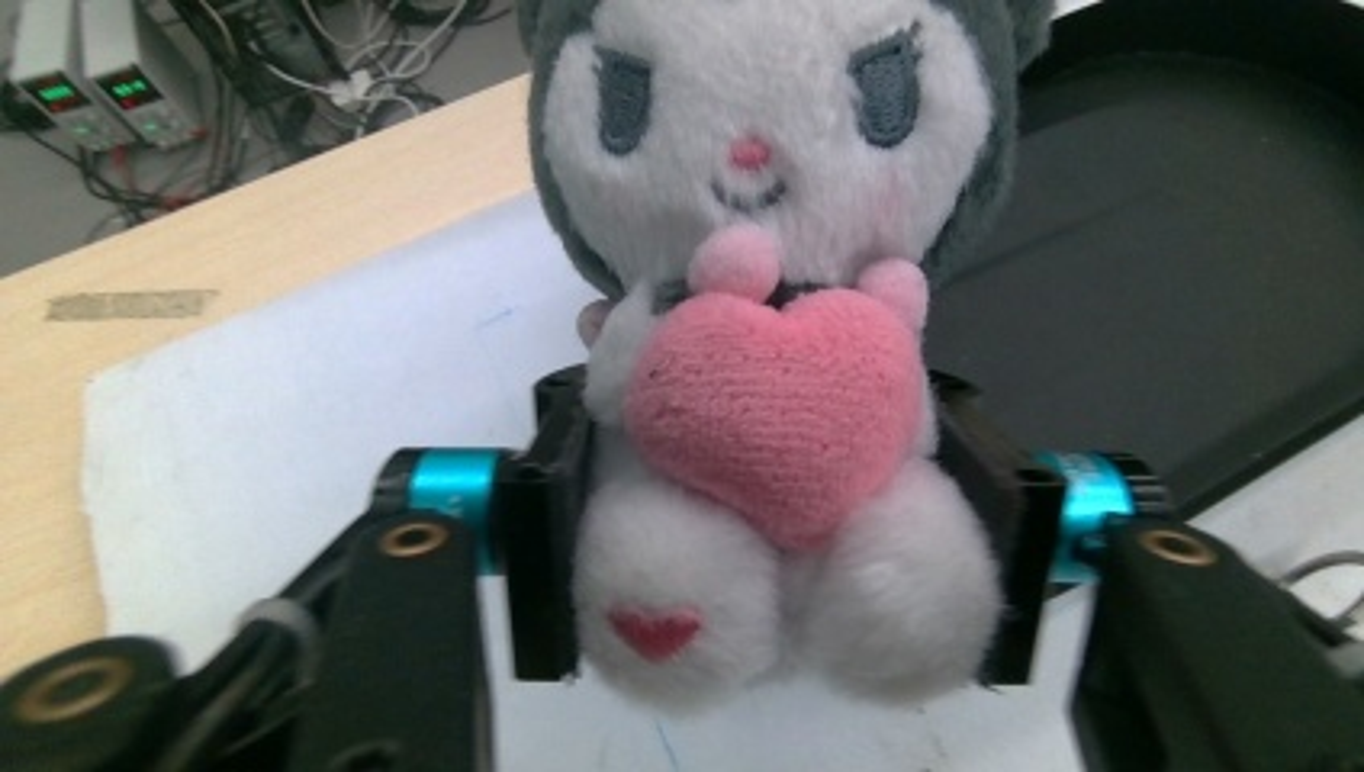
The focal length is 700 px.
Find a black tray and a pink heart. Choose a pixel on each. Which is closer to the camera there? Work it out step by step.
Black tray: at (1150, 320), depth ≈ 22.1 cm
Pink heart: at (773, 394), depth ≈ 5.2 cm
Depths: 5.2 < 22.1
Closer to the camera: pink heart
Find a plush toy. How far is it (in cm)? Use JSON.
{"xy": [773, 136], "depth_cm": 6.0}
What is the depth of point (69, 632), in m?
0.21
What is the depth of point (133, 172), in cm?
116.3
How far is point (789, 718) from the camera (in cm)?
17.7
